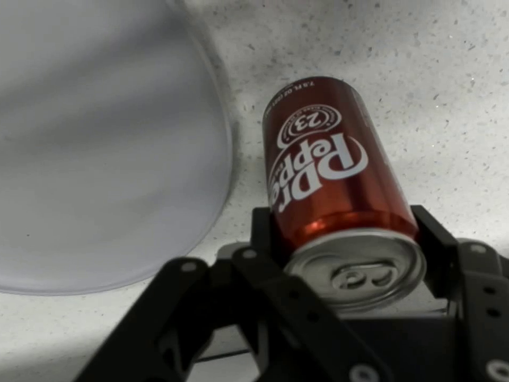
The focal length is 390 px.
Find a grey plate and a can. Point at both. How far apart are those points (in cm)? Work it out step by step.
Grey plate: at (79, 137), depth ≈ 21.8 cm
Can: at (340, 208), depth ≈ 13.0 cm
Gap in the image plane ≈ 13.5 cm
Depth gap = 21.8 - 13.0 = 8.8 cm
Straight-line distance = sqrt(gap in the image plane^2 + depth gap^2) = sqrt(13.5^2 + 8.8^2) = 16.1 cm
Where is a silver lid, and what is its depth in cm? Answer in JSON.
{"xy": [361, 266], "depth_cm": 13.7}
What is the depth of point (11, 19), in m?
0.176
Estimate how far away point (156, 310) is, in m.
0.097
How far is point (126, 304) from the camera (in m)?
0.333
